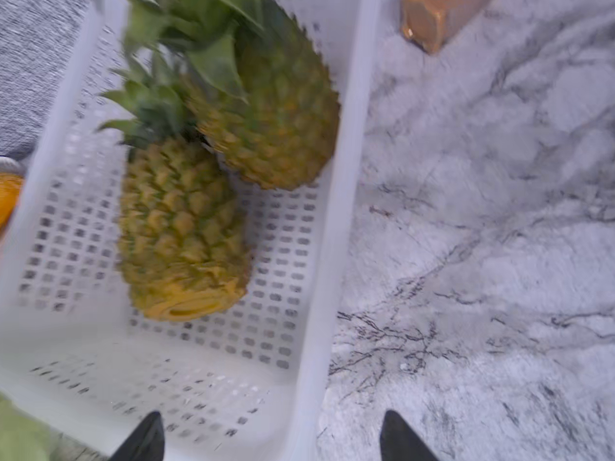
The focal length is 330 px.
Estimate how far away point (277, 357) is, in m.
0.268
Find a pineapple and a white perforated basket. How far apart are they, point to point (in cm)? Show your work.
Pineapple: pixel (182, 244), depth ~ 21.5 cm
White perforated basket: pixel (90, 366), depth ~ 25.4 cm
Difference across the image ~ 12.0 cm
Depth difference = 25.4 - 21.5 = 3.9 cm
Total distance = sqrt(difference across the image**2 + depth difference**2) = sqrt(12.0**2 + 3.9**2) = 12.6 cm
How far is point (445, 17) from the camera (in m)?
0.250
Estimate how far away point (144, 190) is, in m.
0.226
